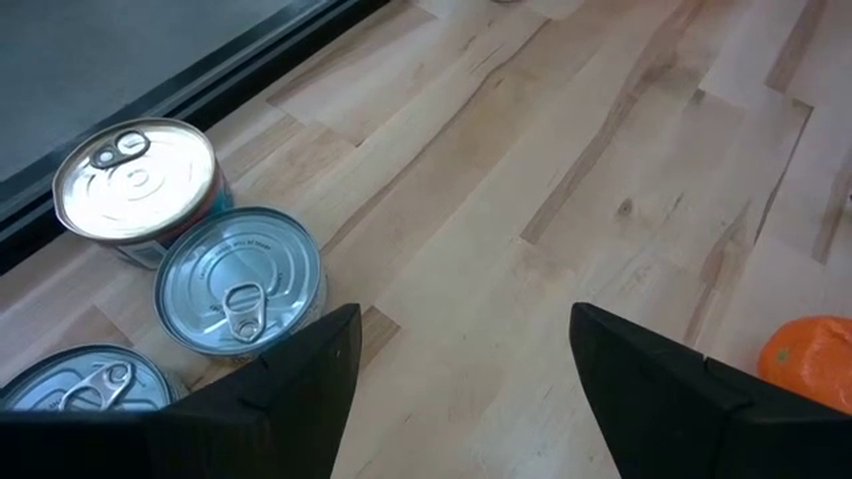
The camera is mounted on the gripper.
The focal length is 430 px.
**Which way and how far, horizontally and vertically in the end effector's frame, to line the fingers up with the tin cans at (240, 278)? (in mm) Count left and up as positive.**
[111, -40]

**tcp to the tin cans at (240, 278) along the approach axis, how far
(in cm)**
11.0

